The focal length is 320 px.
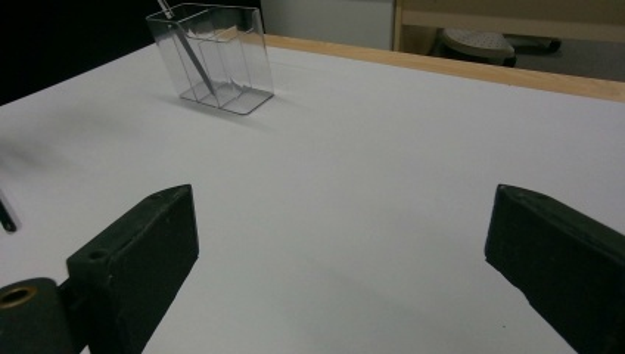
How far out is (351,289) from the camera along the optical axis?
0.201m

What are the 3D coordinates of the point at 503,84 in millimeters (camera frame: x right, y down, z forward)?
(225, -109, 372)

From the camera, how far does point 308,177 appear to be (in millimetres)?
282

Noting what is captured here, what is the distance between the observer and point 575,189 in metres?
0.243

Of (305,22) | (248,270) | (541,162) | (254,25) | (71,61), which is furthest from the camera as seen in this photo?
(305,22)

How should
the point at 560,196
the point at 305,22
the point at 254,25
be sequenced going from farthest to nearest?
the point at 305,22
the point at 254,25
the point at 560,196

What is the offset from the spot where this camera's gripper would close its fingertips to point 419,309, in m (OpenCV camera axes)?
(0.055, 0.069, 0.075)

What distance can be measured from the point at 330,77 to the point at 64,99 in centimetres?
38.7

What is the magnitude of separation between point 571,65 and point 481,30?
729 mm

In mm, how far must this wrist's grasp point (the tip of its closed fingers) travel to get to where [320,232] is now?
129

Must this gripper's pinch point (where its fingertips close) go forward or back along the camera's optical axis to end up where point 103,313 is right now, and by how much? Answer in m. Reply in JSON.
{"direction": "back", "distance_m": 0.055}

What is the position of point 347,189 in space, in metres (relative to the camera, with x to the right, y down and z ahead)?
(0.030, 0.010, 0.267)

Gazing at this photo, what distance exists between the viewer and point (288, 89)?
1.356ft

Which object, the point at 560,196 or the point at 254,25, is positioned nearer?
the point at 560,196

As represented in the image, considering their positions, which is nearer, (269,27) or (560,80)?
(560,80)

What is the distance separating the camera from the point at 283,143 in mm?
324

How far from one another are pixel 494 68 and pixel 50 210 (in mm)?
539

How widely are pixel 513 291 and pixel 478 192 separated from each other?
0.275ft

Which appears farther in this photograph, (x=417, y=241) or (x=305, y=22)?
(x=305, y=22)

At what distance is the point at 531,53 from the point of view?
5.718ft

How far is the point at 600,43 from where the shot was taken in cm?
176.8

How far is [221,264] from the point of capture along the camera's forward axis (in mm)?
224

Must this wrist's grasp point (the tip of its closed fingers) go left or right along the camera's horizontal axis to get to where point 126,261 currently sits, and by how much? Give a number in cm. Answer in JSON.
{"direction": "left", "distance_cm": 4.4}

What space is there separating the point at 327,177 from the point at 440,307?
0.135 metres

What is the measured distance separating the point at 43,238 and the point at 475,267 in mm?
329

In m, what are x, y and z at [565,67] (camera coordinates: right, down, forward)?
(1.295, -0.563, 1.615)

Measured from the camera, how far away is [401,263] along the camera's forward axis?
0.692 ft
